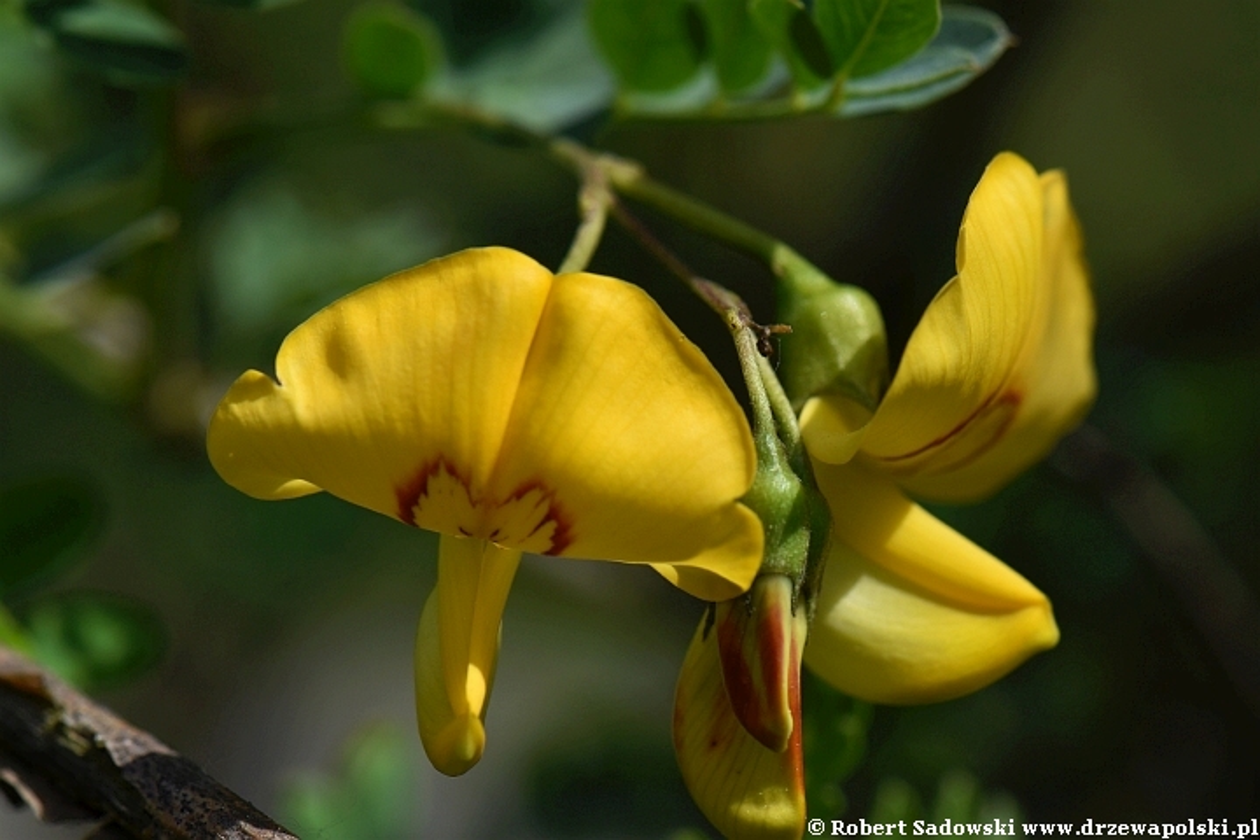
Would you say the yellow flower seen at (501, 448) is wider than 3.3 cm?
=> no
